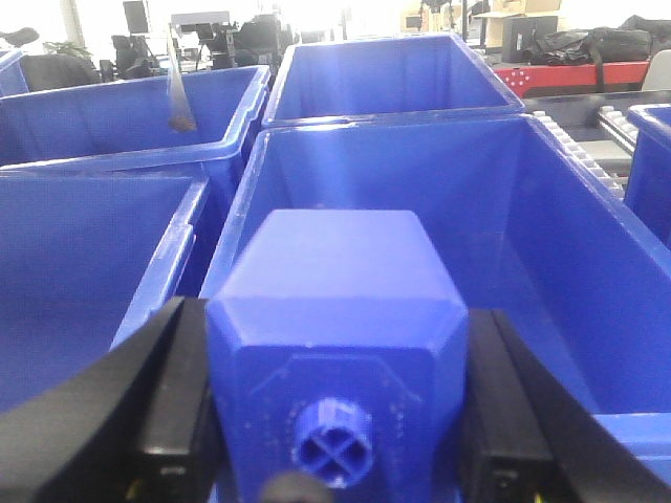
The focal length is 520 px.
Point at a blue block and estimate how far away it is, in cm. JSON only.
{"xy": [336, 347], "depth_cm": 7.2}
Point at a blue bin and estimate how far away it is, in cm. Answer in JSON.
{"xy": [545, 253], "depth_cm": 58.3}
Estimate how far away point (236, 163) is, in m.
0.592
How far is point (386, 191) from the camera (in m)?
0.692
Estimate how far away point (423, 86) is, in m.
1.076
